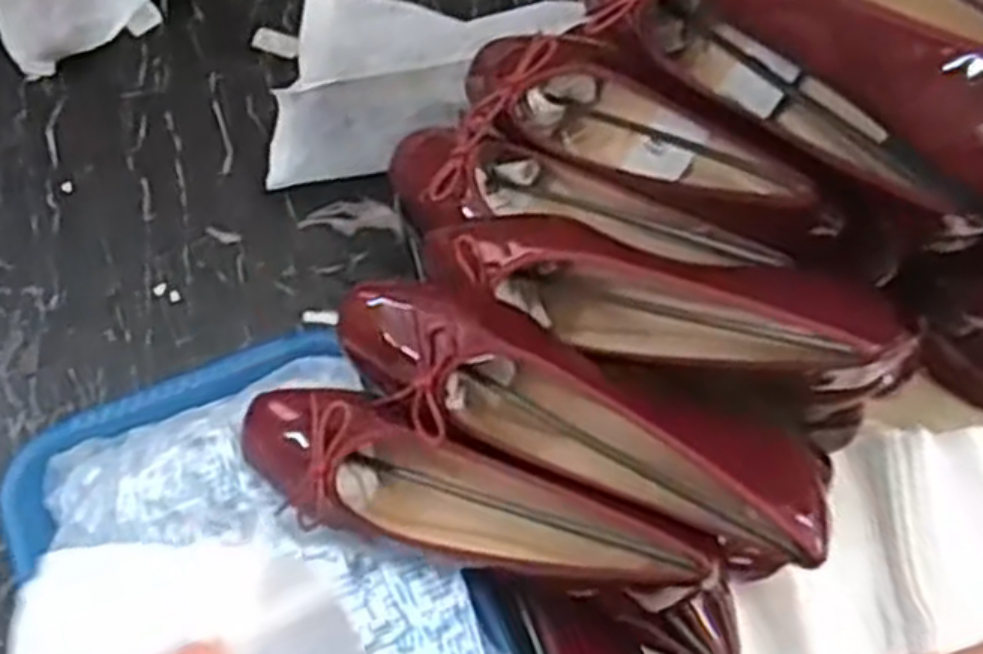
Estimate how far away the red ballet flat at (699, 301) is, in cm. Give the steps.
Opposite edges: (420, 250), (913, 357)
Physical size ≈ 27.2 cm
Apparent size = √((913 − 420)² + (357 − 250)²) = 504 px
Focal length ≈ 1070 px
Distance from the camera = focal length × physical size ÷ apparent size = 1070 × 27.2 ÷ 504 = 57.7 cm
